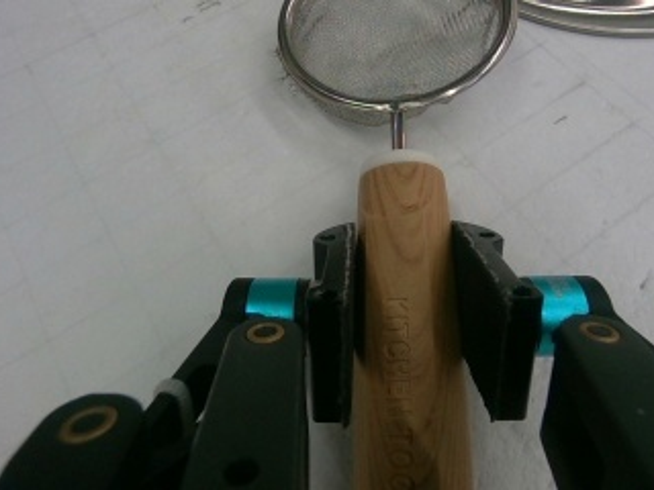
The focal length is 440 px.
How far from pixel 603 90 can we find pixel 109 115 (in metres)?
0.155

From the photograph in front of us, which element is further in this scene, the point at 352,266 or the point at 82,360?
the point at 82,360

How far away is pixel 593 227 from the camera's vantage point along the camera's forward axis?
11.1 centimetres

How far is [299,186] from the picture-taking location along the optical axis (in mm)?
127

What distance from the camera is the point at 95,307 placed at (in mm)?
119

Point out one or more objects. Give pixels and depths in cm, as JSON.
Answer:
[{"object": "strainer", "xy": [395, 47], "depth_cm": 13.9}, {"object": "pale wooden handle", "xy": [407, 307], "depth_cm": 8.1}]

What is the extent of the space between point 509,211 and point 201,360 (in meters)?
0.086

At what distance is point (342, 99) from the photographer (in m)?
0.112

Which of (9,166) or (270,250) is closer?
(270,250)

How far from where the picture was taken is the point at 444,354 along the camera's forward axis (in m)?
0.079

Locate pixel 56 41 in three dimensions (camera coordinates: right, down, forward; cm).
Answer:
(-9.6, -7.2, 16.3)

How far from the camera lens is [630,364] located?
0.187 ft

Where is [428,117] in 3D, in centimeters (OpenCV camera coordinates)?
(3.0, -3.8, 13.1)

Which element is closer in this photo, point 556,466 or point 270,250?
point 556,466

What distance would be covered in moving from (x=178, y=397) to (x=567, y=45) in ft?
0.493

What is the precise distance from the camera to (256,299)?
0.263 ft

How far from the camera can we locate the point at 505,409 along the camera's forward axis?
0.070 meters
